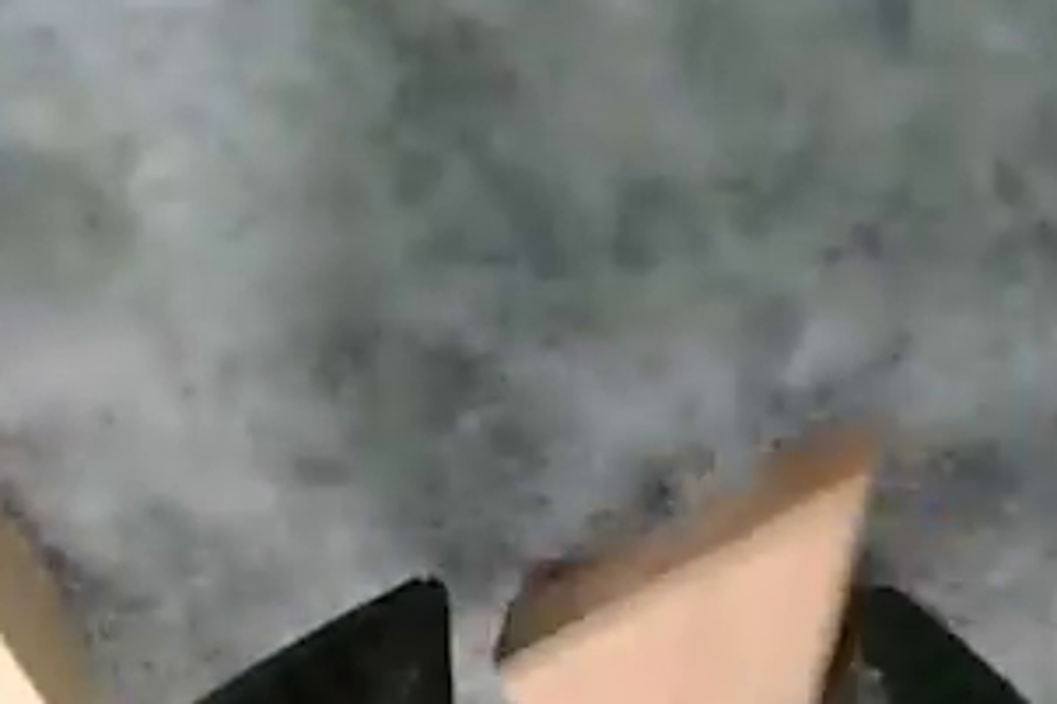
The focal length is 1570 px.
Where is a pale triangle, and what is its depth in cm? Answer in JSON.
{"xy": [705, 677], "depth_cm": 11.3}
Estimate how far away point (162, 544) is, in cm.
11.9
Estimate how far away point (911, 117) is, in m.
0.099
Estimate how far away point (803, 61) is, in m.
0.097
